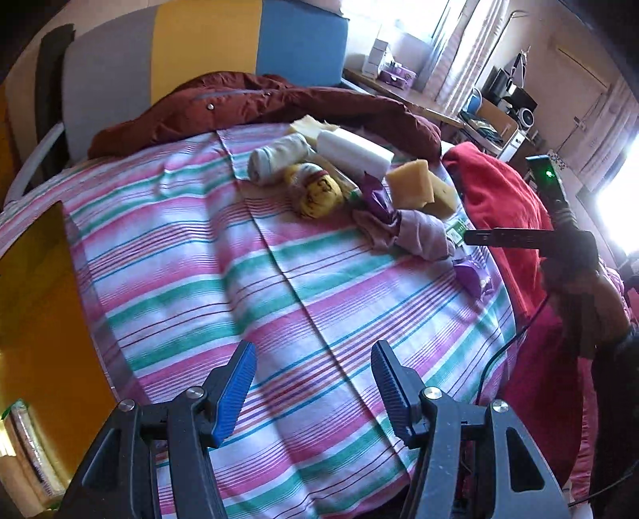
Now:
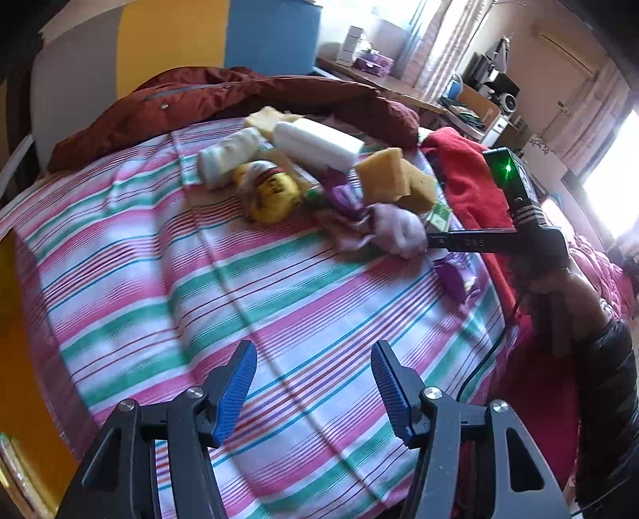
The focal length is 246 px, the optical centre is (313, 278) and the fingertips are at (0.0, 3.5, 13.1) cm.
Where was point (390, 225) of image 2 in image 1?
[414, 229]
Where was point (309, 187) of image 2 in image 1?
[350, 189]
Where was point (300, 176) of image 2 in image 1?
[342, 179]
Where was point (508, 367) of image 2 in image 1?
[518, 360]
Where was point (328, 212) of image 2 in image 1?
[365, 212]
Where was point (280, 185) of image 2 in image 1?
[328, 185]
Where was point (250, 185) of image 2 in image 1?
[301, 183]
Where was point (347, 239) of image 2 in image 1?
[379, 237]
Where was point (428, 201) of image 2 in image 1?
[449, 208]
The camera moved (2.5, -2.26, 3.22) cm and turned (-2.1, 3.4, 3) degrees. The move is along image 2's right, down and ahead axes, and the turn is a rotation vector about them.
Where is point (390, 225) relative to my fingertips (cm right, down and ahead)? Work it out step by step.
In image 1: (414, 229)
Lens distortion: too large to triangulate
Estimated depth ≈ 23.8 cm
Right of the camera ≈ 7.8 cm
Down from the camera ≈ -5.5 cm
Offset = (right, down, depth) - fingertips = (7.8, -5.5, 23.8) - (0.0, 3.5, 13.1) = (7.8, -9.0, 10.7) cm
Between the fingers? no
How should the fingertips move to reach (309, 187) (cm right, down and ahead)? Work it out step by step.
In image 1: (350, 189)
Lens distortion: too large to triangulate
Estimated depth ≈ 22.9 cm
Right of the camera ≈ -0.4 cm
Down from the camera ≈ -9.0 cm
Offset = (right, down, depth) - fingertips = (-0.4, -9.0, 22.9) - (0.0, 3.5, 13.1) = (-0.4, -12.5, 9.8) cm
Between the fingers? no
